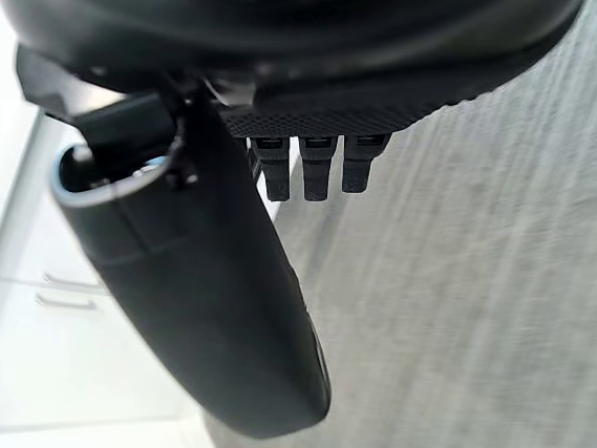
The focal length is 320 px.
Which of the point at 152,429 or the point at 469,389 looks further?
the point at 152,429

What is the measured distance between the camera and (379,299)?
785 mm

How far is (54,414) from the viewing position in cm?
86.6

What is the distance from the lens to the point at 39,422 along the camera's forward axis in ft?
2.784

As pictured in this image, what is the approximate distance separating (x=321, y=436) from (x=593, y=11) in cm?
109.1

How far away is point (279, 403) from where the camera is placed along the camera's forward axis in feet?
0.248

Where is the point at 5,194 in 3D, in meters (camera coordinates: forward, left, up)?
(0.728, 0.686, 0.069)

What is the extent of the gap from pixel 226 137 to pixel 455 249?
0.717m

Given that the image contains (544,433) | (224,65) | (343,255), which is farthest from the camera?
(343,255)

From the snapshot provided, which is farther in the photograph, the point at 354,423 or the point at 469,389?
the point at 354,423

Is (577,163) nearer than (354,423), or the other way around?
(577,163)

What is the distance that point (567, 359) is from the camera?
19.96 inches

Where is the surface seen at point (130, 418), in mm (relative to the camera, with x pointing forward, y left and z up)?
(995, 529, -609)

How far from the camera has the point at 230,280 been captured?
60mm

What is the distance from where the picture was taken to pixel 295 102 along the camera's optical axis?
0.202ft

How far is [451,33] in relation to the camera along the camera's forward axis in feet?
0.159

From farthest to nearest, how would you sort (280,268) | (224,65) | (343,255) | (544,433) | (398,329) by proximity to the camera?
1. (343,255)
2. (398,329)
3. (544,433)
4. (280,268)
5. (224,65)

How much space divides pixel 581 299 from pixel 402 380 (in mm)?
360

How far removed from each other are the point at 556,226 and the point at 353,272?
44.6cm

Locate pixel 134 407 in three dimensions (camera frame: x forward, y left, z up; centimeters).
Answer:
(100.0, 51.7, -57.8)

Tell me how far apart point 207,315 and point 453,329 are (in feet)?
2.275

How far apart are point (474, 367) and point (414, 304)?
16.0 cm

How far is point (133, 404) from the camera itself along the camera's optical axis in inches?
39.22
